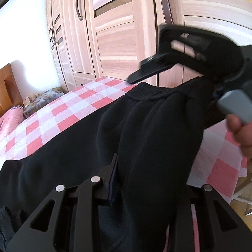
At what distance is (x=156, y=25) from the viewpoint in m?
0.24

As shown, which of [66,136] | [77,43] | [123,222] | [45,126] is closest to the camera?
[123,222]

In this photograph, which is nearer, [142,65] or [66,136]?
[142,65]

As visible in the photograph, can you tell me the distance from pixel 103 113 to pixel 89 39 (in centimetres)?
51.2

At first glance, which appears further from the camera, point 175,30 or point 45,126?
point 45,126

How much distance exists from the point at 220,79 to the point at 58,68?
1.57 meters

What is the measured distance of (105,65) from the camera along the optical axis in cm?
50.6

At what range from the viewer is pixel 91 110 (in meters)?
0.31

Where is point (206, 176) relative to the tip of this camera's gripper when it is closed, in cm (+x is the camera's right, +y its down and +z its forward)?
(11.3, 4.2, 1.0)

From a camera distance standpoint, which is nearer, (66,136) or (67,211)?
(67,211)

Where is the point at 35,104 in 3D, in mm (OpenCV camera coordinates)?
(-1066, -255, 1085)

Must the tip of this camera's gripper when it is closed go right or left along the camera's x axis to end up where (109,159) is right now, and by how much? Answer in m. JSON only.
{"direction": "left", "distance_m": 0.032}

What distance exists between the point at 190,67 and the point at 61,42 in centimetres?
112.5

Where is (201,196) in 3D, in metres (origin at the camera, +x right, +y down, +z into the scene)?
(0.049, 0.047, 0.057)

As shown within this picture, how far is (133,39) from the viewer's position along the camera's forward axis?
32.0cm

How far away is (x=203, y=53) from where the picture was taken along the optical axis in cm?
8.0

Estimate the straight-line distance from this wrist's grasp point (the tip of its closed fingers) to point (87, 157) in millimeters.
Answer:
86

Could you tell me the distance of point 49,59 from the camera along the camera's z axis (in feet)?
3.88

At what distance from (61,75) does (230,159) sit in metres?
1.57

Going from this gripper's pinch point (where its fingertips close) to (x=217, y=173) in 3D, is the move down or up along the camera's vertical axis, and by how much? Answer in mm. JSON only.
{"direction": "down", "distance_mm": 41}

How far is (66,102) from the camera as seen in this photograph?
1.262ft

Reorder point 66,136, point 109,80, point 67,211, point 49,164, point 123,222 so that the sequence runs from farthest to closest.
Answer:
point 109,80
point 66,136
point 49,164
point 123,222
point 67,211

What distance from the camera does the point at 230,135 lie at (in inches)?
7.40

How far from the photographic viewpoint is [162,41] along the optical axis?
0.283 ft

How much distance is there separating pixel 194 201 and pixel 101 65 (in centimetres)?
60.5

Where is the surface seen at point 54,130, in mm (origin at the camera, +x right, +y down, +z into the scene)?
(-186, 11, 271)

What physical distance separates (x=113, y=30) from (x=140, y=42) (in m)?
0.14
